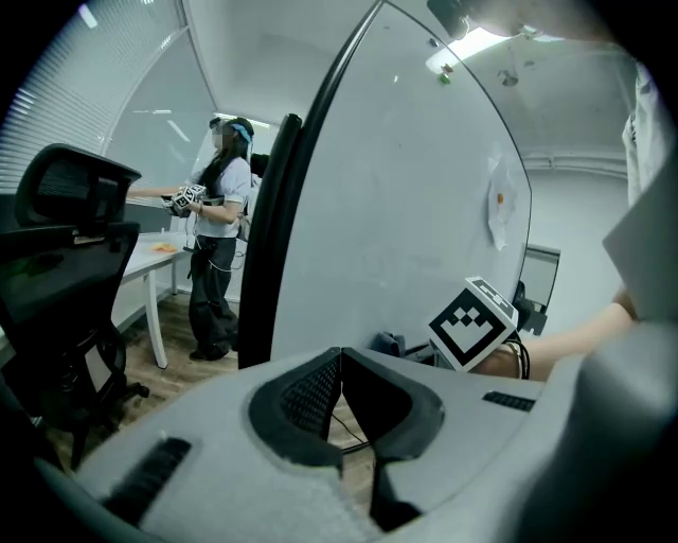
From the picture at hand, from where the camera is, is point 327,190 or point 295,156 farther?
point 327,190

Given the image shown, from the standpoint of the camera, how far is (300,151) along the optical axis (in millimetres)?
139

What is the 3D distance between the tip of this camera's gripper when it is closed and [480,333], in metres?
0.12

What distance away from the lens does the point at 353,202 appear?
0.589 feet

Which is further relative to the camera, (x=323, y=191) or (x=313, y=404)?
(x=323, y=191)

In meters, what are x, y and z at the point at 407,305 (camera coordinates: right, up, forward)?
(0.116, -0.058, 0.259)

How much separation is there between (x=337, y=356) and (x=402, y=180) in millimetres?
228

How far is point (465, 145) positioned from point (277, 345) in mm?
512

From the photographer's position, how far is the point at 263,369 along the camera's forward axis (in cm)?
7.4

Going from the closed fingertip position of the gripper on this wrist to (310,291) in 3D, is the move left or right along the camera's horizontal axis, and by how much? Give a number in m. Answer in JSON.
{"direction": "left", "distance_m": 0.042}

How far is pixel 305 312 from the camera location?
19.1 cm

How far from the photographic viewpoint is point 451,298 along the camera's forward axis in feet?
0.46

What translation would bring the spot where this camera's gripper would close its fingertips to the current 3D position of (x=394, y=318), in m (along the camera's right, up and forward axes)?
(0.084, -0.024, 0.144)

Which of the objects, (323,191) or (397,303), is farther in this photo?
(397,303)

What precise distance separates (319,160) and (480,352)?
248mm

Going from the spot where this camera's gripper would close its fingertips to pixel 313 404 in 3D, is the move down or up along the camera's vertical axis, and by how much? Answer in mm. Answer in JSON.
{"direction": "down", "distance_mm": 20}

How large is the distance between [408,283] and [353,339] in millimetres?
124

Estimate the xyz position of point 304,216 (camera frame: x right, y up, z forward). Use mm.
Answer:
(-38, 59, 163)

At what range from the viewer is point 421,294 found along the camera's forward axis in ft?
0.87

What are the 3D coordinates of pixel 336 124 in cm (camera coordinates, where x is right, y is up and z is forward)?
(-0.4, 17.3, 14.7)

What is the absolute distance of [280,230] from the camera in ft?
0.50

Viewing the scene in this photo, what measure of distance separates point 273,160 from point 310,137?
0.05 metres

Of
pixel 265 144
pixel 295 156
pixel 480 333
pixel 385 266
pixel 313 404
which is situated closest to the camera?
pixel 313 404

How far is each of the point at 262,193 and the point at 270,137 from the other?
2.34m

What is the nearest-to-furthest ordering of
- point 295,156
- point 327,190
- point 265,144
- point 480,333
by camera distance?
point 480,333, point 295,156, point 327,190, point 265,144

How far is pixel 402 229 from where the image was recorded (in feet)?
0.71

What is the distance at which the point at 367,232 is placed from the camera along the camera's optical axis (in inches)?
7.73
